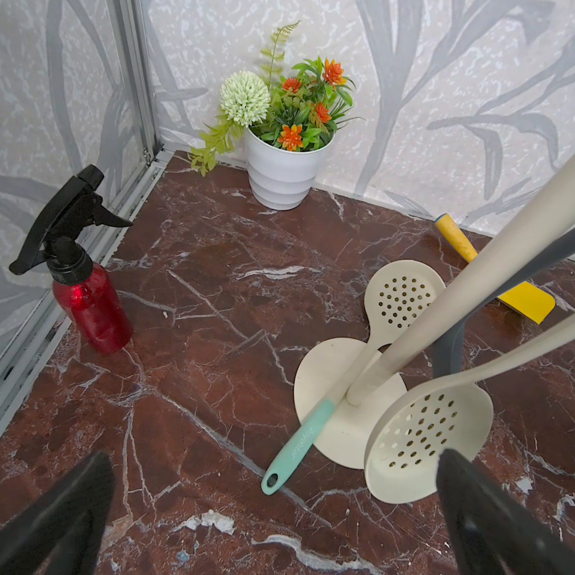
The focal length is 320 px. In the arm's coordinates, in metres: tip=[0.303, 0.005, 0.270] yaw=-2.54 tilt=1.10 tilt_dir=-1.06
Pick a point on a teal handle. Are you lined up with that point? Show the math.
Teal handle: pixel (286, 462)
Going straight down, the gripper lands at: (229, 511)
Offset right in the picture ≈ 0.052 m
Offset up in the picture ≈ 0.038 m
Picture right, in the arm's axes = (cos(yaw), sin(yaw)) = (cos(-2.54), sin(-2.54)) = (-0.824, -0.566)
Picture up, in the arm's axes = (-sin(yaw), cos(yaw)) = (0.566, -0.824)
Move = offset right * picture right + offset up * picture up = 0.052 * (-0.824, -0.566) + 0.038 * (0.566, -0.824) = (-0.021, -0.061) m
Goal = tip + move = (0.303, 0.005) + (-0.021, -0.061) = (0.282, -0.056) m
Length of the move = sqrt((-0.021)^2 + (-0.061)^2) = 0.065 m
Lined up (within 0.02 m)? 0.065 >= 0.02, so no
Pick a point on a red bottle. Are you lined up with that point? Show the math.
Red bottle: pixel (82, 288)
Going straight down, the gripper lands at: (229, 511)
Offset right in the picture ≈ -0.147 m
Offset up in the picture ≈ 0.151 m
Picture right, in the arm's axes = (cos(yaw), sin(yaw)) = (cos(-2.54), sin(-2.54)) = (-0.824, -0.566)
Picture up, in the arm's axes = (-sin(yaw), cos(yaw)) = (0.566, -0.824)
Move = offset right * picture right + offset up * picture up = -0.147 * (-0.824, -0.566) + 0.151 * (0.566, -0.824) = (0.207, -0.041) m
Goal = tip + move = (0.303, 0.005) + (0.207, -0.041) = (0.510, -0.036) m
Length of the move = sqrt(0.207^2 + (-0.041)^2) = 0.211 m
Lined up (within 0.02 m)? 0.211 >= 0.02, so no
